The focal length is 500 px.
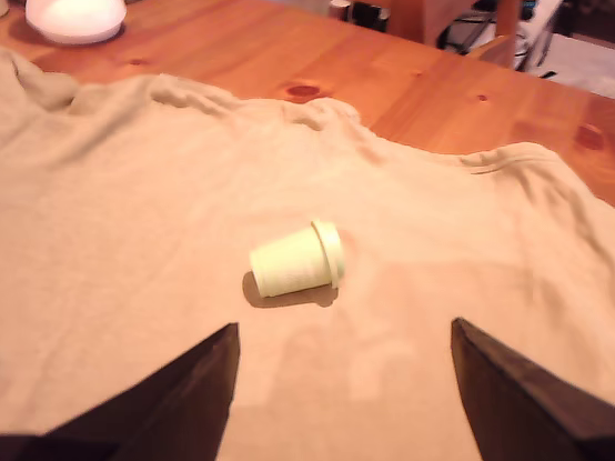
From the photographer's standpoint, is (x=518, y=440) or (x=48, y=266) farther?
(x=48, y=266)

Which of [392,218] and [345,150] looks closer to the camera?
[392,218]

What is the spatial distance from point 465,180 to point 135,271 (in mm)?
207

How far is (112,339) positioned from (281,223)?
10.6cm

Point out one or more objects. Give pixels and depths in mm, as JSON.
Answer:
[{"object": "beige cloth", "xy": [131, 233], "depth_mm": 275}, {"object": "sage green capsule", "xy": [298, 264], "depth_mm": 238}, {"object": "tabletop", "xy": [409, 66], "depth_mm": 455}]

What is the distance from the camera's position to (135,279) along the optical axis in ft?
0.830

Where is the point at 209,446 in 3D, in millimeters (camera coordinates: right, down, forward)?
(-20, 45, 106)

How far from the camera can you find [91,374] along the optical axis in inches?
8.47

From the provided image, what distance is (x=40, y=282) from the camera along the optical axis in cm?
24.8

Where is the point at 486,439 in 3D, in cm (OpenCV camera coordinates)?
(3.7, 4.3, 10.3)

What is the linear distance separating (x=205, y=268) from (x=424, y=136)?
19.8 cm

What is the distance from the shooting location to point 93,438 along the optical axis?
77 mm

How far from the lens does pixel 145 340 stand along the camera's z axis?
228 mm

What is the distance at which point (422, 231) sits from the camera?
0.943 ft

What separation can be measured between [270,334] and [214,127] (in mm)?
173

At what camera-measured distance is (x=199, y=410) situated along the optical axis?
0.331ft

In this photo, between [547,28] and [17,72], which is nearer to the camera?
[17,72]

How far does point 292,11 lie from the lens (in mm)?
537
